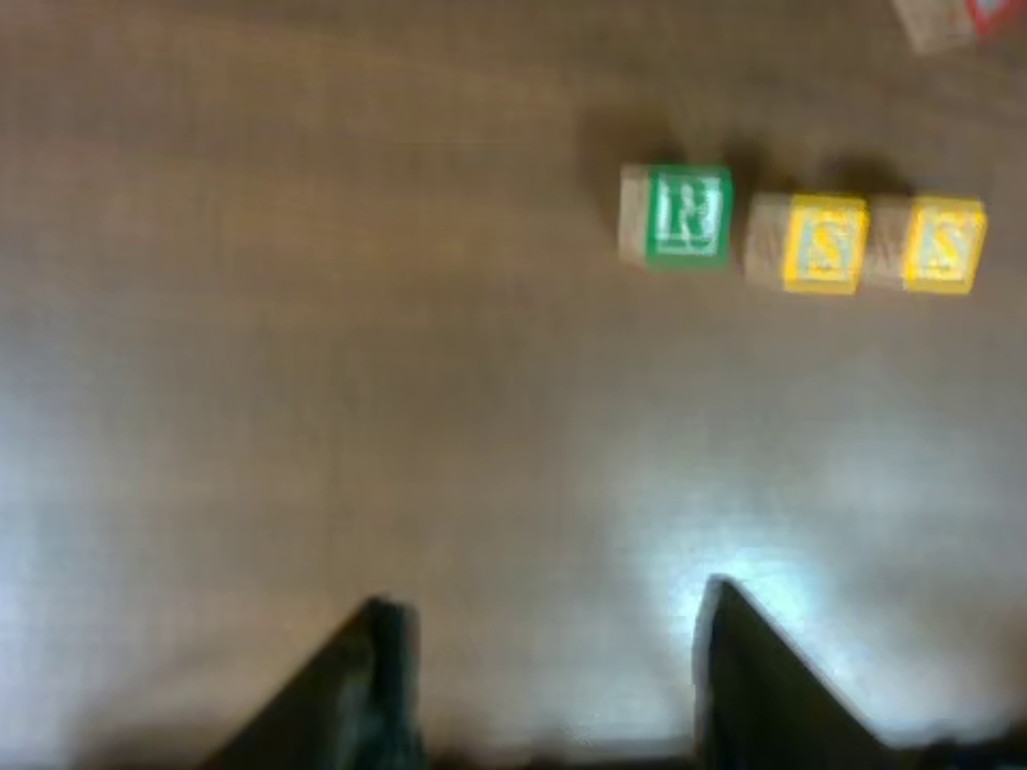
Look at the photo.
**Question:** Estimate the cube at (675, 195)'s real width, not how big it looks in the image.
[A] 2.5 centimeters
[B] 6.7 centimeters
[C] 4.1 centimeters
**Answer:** C

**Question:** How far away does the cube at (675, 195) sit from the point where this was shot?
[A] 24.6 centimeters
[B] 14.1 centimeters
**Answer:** A

